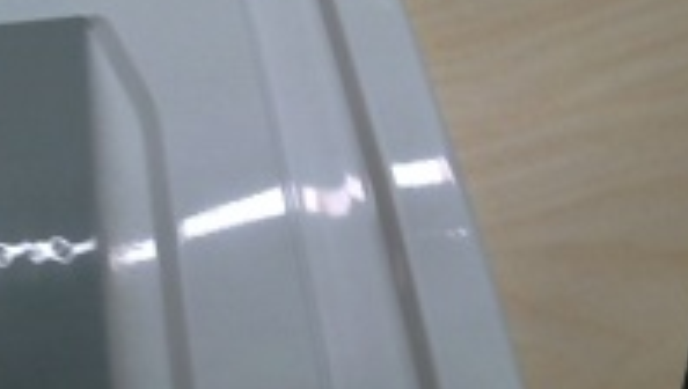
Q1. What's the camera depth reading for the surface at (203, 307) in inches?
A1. 5.8

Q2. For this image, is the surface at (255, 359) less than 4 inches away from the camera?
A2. no

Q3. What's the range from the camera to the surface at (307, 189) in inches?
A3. 6.5

